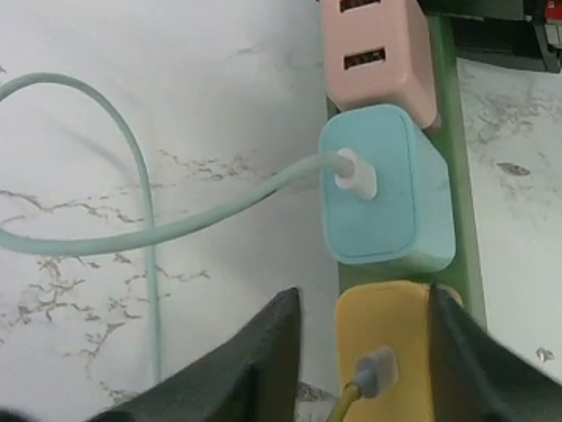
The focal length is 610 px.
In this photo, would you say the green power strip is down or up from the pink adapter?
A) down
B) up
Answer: A
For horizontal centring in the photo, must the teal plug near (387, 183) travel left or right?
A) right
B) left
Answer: B
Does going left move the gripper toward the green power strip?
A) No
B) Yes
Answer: A
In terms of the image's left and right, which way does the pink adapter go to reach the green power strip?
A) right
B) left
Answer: A
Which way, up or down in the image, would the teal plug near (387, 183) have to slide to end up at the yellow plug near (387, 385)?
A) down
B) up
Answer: A
